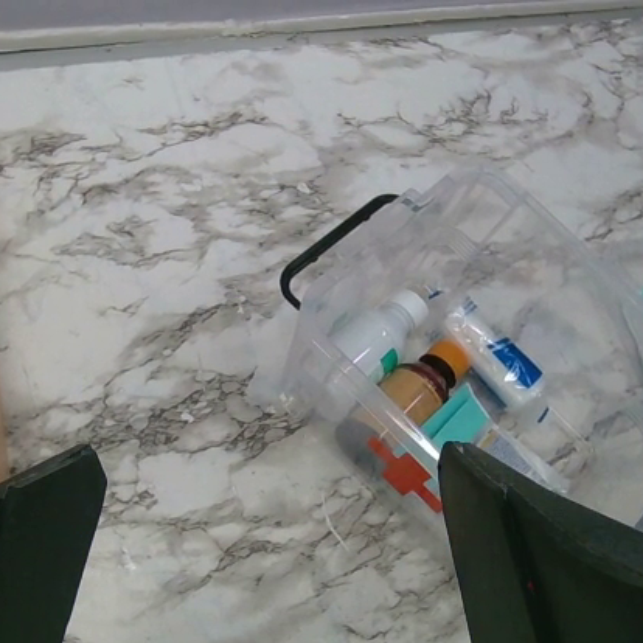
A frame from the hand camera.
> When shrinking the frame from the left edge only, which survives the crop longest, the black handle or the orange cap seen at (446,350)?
the orange cap
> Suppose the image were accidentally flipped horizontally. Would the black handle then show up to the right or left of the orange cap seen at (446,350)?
right
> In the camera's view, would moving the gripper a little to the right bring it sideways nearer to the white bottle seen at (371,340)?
yes
